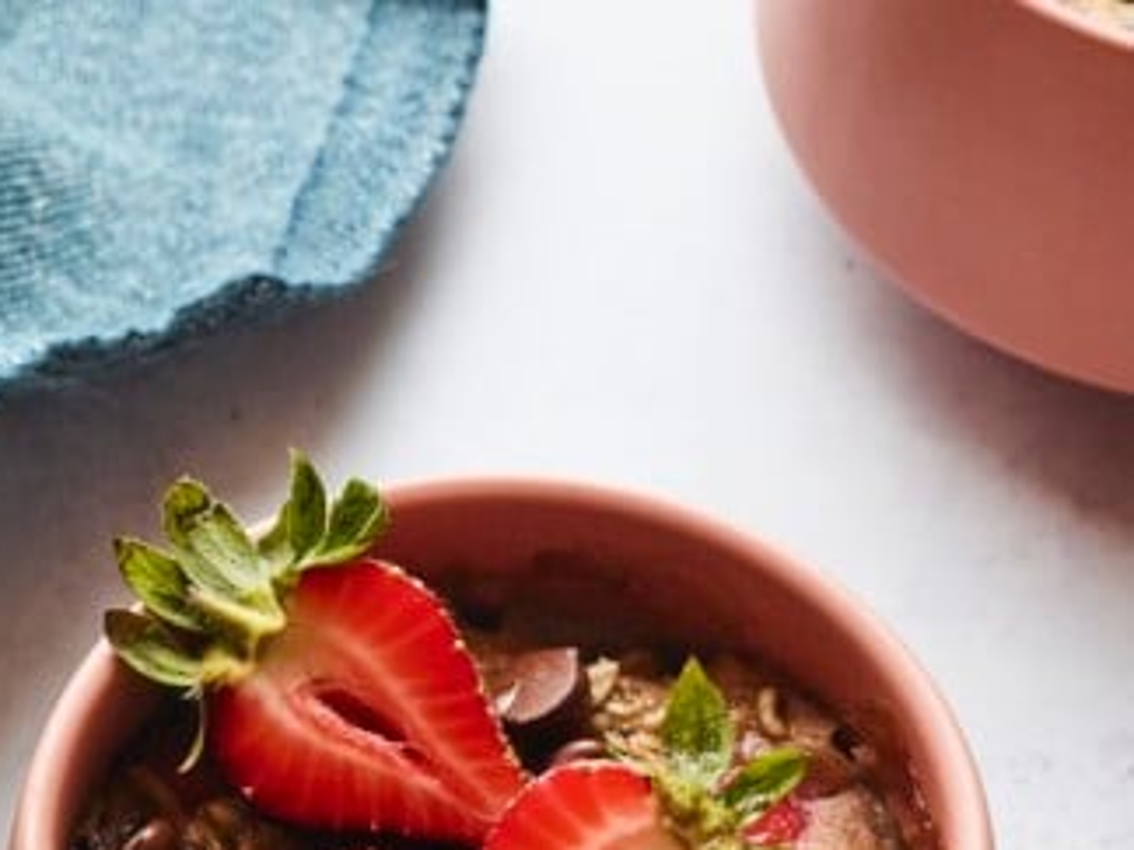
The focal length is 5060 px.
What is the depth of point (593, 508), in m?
0.621
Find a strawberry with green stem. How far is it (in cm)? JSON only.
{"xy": [316, 666], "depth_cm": 59.6}
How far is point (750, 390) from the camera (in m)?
0.728
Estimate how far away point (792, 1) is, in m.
0.698
